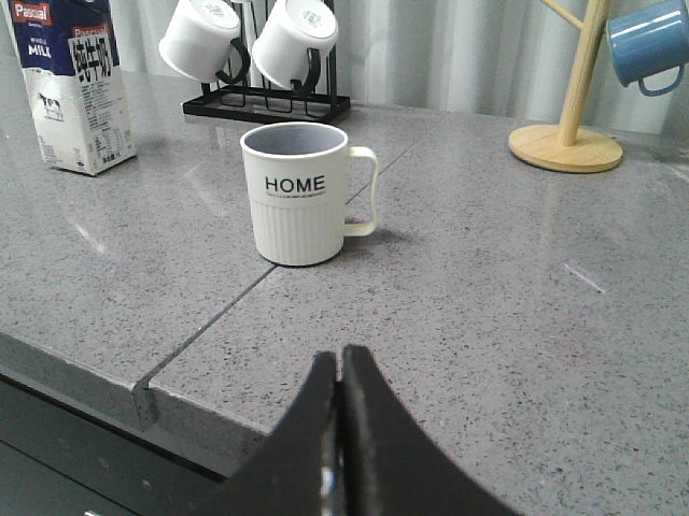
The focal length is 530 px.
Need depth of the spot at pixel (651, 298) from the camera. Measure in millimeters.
It's about 383mm away.

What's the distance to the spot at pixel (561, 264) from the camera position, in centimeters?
I'd say 42.4cm.

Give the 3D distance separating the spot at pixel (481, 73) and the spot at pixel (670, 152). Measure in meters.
Looks like 0.265m.

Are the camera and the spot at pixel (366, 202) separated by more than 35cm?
yes

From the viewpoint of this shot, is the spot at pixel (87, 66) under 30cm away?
no

